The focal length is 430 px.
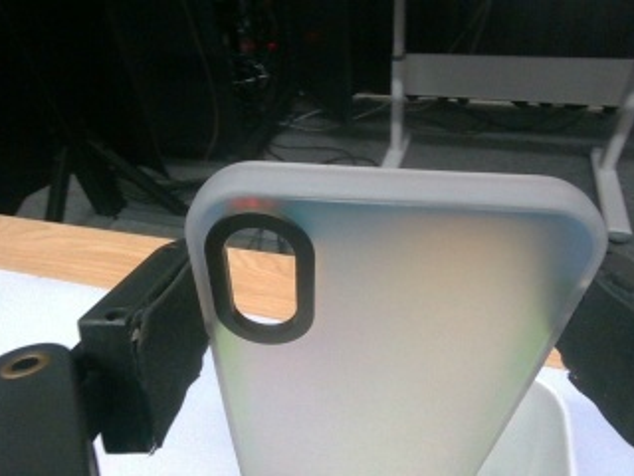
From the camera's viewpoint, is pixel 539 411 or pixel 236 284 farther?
pixel 236 284

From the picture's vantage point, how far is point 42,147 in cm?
141.4

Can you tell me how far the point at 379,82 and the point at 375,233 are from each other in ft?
6.826

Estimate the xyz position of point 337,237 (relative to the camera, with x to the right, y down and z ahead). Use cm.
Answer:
(0.3, 0.0, 6.7)

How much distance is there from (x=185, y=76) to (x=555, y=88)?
1.211 m

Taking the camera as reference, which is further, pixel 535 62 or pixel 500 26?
pixel 500 26

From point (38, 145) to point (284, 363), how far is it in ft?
5.297

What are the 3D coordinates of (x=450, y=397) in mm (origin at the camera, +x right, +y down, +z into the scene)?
(28, 33, 88)

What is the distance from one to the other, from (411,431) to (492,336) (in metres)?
0.033

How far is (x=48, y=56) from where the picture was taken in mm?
1252

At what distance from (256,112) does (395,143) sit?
576 millimetres

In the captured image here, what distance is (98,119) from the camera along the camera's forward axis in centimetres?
142.5

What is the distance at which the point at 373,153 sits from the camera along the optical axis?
1747 mm

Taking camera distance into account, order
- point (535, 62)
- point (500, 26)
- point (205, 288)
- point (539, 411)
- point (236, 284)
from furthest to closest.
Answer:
point (500, 26) → point (535, 62) → point (236, 284) → point (539, 411) → point (205, 288)

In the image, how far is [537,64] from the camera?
134.4cm

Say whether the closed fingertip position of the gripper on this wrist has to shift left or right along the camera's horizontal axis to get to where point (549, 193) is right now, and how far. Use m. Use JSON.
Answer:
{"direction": "right", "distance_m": 0.021}

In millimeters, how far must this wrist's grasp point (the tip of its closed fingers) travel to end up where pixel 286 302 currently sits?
314

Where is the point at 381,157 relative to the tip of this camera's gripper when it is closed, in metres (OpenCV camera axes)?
(0.246, -0.327, 1.605)

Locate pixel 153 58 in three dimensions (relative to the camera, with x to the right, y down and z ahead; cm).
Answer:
(-50.7, -55.8, 135.3)

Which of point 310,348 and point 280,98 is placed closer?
point 310,348

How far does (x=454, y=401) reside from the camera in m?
0.089

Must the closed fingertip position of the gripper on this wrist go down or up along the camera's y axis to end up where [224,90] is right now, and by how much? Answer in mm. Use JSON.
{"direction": "up", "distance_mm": 508}

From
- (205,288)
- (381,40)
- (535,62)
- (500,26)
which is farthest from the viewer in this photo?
(381,40)

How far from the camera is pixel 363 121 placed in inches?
76.54

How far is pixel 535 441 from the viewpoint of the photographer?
8.72 inches

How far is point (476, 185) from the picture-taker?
0.063m

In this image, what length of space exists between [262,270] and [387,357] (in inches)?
14.90
